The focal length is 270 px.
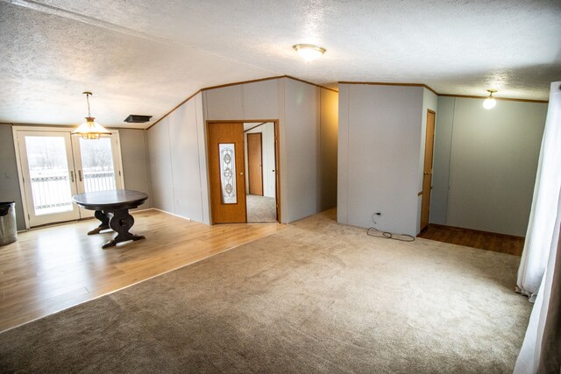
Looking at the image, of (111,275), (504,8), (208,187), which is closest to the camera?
(504,8)

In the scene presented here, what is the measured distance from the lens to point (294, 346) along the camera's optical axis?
7.20 feet

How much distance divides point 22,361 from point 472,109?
6.90 meters

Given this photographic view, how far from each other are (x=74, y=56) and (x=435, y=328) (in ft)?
16.7

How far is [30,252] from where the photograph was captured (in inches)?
175

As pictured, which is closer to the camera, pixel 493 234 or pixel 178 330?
pixel 178 330

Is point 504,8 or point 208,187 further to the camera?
point 208,187

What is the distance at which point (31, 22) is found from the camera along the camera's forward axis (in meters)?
2.70

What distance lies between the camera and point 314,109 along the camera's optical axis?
234 inches

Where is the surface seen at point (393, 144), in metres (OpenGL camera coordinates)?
(1.99, 0.76, -4.81)

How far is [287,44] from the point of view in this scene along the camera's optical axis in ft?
10.0

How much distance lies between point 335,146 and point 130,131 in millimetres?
5417

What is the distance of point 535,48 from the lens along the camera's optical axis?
2361mm

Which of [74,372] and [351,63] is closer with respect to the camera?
[74,372]

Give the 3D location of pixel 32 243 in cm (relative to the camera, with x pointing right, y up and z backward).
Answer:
(-445, -102, -488)

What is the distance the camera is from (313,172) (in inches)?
241

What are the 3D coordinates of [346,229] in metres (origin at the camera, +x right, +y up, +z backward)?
(1.27, -0.81, -5.22)

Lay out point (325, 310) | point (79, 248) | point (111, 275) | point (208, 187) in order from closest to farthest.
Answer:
point (325, 310) < point (111, 275) < point (79, 248) < point (208, 187)

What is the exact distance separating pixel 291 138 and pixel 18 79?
4.28 m

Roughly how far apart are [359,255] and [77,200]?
4.77m

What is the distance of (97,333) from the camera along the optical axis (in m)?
2.38

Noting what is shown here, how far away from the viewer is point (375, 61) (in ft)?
11.1

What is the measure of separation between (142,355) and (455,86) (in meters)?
5.31
